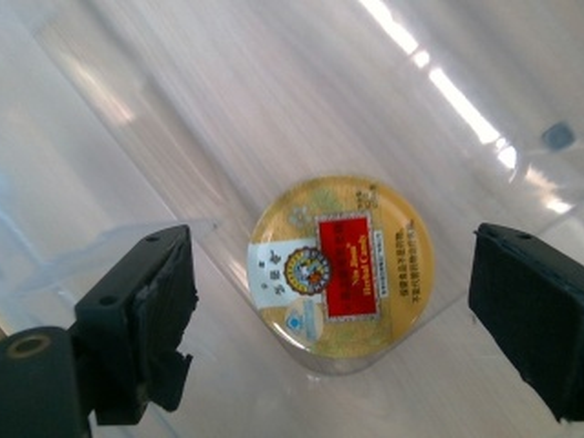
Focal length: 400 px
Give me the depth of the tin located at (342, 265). 14.6 cm.
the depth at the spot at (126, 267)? 7.5 cm.
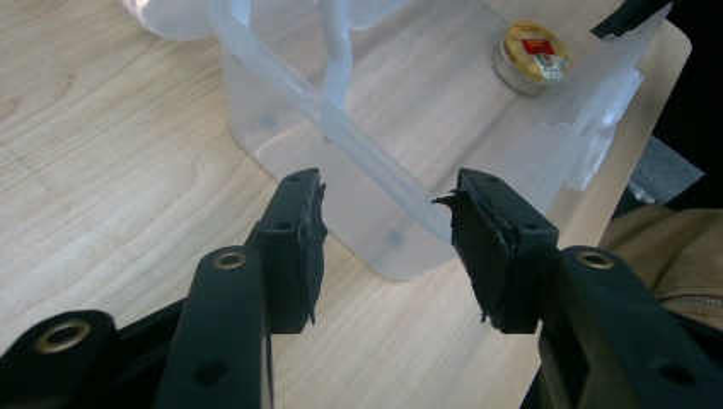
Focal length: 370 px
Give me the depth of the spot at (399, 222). 25.5 cm.
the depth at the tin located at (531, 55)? 33.2 cm.
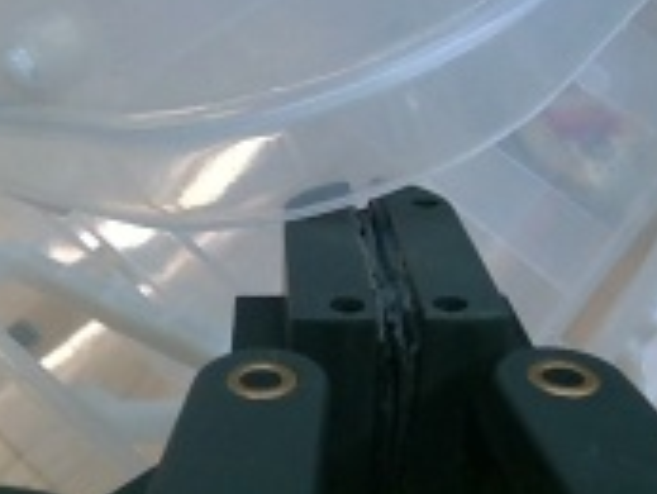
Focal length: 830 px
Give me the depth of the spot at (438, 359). 8.5 cm.
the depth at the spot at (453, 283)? 9.1 cm.
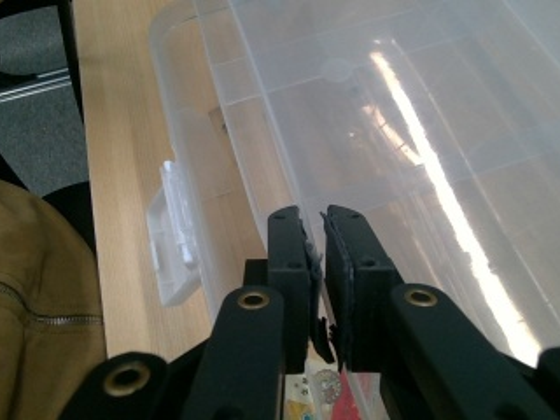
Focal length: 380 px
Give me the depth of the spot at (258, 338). 6.0 cm.
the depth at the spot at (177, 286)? 20.7 cm.
